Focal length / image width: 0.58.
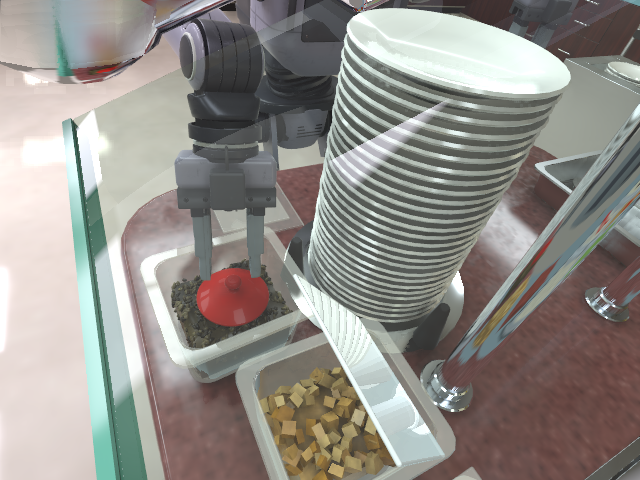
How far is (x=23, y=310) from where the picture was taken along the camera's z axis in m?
1.419

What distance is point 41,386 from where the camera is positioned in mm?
1244

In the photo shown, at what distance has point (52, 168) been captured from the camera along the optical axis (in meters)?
1.991

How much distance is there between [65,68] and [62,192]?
2.183m

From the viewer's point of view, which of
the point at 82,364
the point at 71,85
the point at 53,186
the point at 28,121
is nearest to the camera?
the point at 82,364

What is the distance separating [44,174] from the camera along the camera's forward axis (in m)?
1.950

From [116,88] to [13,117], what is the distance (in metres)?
0.650

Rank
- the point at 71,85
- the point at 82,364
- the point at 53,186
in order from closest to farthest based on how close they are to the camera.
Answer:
the point at 82,364 < the point at 53,186 < the point at 71,85

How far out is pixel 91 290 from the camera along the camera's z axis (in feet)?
0.186

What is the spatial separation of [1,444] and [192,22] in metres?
1.371

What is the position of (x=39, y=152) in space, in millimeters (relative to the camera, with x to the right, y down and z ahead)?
(-1499, -467, 2066)

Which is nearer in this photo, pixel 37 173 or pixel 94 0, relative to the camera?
pixel 94 0

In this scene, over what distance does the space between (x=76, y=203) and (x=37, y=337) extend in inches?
64.36

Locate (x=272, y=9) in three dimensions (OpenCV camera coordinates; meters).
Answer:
(-0.098, -0.474, 0.795)

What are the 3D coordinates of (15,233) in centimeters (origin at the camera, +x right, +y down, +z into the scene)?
(-130.9, -2.8, 166.3)

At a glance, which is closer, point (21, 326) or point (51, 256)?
point (21, 326)

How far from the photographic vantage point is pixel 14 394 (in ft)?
3.991

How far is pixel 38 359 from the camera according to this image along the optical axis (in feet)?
4.274

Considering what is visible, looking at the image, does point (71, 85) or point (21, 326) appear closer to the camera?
point (21, 326)

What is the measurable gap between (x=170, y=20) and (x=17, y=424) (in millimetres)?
1517

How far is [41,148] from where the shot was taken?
209.2cm

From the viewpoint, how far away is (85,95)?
8.336 ft
